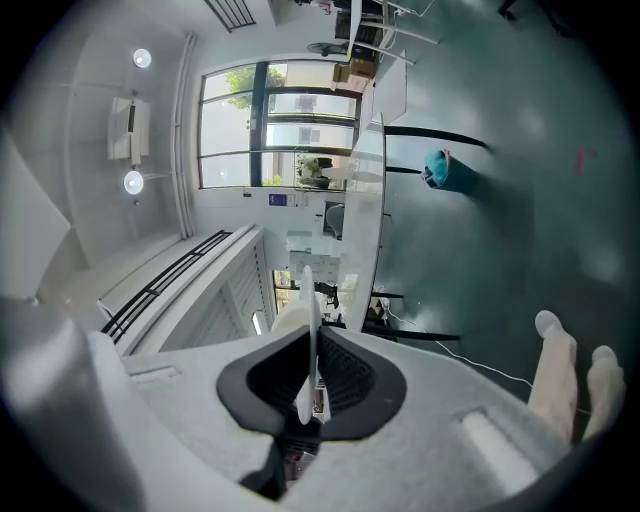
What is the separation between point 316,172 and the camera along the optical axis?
911mm

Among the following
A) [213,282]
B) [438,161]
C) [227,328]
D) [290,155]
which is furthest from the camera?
[290,155]

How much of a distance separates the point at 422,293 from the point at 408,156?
1.341 metres

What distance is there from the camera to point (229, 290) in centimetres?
247.2

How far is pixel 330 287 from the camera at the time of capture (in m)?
4.462

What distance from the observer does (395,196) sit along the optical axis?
1581 mm

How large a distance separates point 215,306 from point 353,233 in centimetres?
274.6

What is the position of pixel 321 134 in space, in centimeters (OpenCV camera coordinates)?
(10.3, -291.2, 311.0)

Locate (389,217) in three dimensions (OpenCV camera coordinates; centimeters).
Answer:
(88.9, -45.5, 173.2)

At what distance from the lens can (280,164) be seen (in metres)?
3.413

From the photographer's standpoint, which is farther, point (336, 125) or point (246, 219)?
point (246, 219)

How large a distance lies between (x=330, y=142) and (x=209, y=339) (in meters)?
4.892

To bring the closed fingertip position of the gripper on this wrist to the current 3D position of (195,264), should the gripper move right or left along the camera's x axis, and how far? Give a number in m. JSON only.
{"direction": "left", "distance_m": 1.905}

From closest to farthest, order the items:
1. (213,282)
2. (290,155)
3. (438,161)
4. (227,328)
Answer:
(438,161) → (213,282) → (227,328) → (290,155)

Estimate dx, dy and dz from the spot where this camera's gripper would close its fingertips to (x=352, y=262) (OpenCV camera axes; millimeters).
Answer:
(217, -5, 780)

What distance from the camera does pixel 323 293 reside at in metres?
4.580

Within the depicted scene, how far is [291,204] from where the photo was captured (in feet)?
11.921

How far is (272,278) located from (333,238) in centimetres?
261.7

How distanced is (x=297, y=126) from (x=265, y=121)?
0.815 meters

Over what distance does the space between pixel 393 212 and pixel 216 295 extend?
3086 millimetres

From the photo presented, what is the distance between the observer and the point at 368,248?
0.635 metres

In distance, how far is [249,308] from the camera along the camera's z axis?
3831mm

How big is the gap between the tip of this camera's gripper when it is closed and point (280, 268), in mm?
4579

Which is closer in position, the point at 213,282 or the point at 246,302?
the point at 213,282

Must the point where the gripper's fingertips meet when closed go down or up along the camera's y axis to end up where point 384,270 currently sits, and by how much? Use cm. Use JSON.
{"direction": "down", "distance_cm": 14.9}

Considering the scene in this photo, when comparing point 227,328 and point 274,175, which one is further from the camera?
point 274,175

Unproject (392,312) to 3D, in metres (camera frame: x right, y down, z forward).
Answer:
(0.851, 0.658, 1.550)
